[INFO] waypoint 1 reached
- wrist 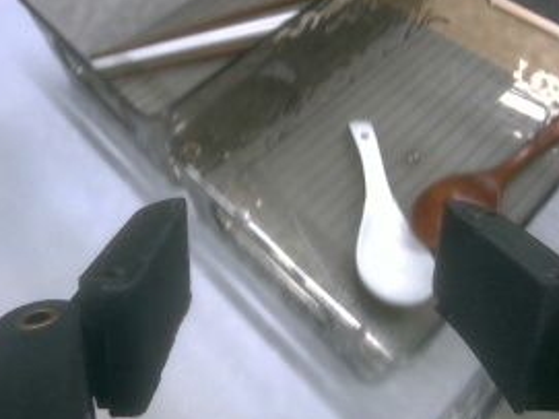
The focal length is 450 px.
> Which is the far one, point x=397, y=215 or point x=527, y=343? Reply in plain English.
Point x=397, y=215 is farther.
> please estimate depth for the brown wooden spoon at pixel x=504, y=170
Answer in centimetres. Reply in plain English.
Its depth is about 27.6 centimeters.
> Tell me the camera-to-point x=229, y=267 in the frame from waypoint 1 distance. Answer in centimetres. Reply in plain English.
I'd estimate 27.3 centimeters.
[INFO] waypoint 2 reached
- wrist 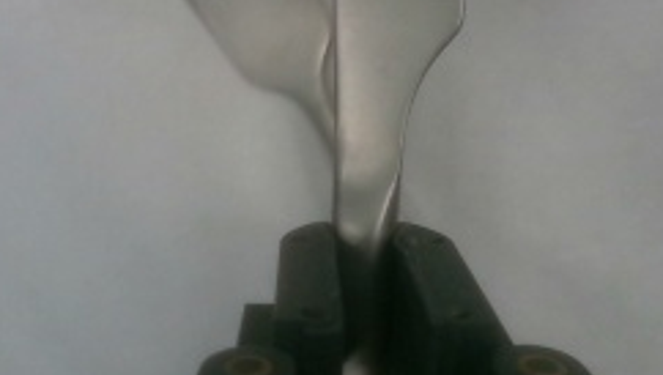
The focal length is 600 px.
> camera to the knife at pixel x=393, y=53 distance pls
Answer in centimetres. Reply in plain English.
8.5 centimeters, roughly.
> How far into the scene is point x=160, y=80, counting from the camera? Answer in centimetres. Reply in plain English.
Roughly 13.7 centimeters.
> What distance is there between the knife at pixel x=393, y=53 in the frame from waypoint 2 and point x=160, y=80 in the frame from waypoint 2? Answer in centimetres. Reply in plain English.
7.0 centimeters
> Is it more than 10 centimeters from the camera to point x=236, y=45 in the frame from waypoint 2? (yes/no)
Yes
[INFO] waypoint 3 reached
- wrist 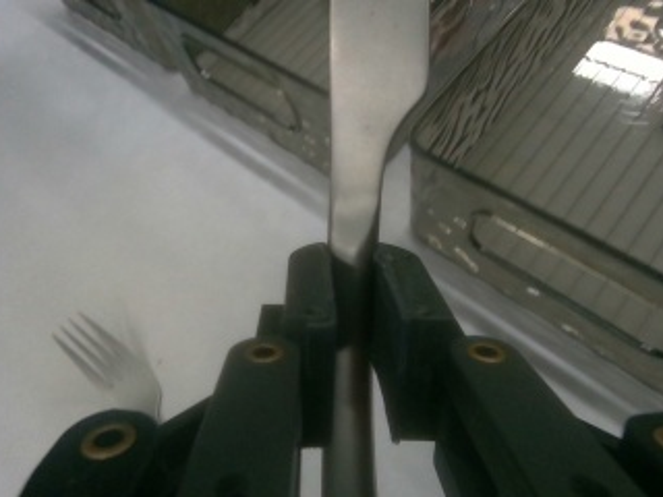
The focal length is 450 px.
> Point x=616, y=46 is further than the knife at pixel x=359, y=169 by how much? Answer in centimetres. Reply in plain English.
It's 18.8 centimeters farther away.
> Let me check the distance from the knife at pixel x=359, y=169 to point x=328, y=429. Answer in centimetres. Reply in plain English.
They're about 4.5 centimeters apart.
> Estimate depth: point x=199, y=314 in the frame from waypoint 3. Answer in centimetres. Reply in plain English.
Roughly 23.6 centimeters from the viewpoint.
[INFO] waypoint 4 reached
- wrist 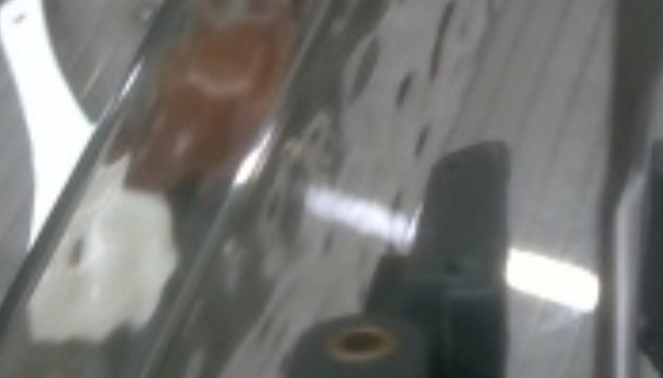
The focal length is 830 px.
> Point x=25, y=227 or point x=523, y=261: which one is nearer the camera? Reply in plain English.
Point x=523, y=261 is in front.
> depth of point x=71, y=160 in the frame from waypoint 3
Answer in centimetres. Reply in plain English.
I'd estimate 29.4 centimeters.
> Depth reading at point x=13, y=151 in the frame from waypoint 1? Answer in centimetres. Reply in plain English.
Its depth is about 32.0 centimeters.
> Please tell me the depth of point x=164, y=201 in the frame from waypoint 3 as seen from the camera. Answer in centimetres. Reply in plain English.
Depth: 26.9 centimeters.
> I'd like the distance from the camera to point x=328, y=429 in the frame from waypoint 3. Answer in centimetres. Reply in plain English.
Point x=328, y=429 in the frame from waypoint 3 sits about 7.4 centimeters away.
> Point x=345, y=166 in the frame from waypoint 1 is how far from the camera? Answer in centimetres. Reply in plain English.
30.0 centimeters or so.
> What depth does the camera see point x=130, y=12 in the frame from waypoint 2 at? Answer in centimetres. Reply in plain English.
13.9 centimeters from the camera.
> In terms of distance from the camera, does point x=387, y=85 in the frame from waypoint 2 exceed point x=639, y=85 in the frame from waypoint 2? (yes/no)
No
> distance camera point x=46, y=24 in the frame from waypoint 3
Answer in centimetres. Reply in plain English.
Around 35.8 centimeters.
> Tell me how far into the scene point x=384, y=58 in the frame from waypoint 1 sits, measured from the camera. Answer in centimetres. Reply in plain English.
Its depth is about 34.3 centimeters.
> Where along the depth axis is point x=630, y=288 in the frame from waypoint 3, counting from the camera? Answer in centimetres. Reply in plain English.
I'd estimate 15.0 centimeters.
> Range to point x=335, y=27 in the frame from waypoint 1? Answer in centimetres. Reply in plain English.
I'd say 28.6 centimeters.
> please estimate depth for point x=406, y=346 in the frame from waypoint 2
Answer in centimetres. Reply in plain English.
The camera is 8.1 centimeters from point x=406, y=346 in the frame from waypoint 2.
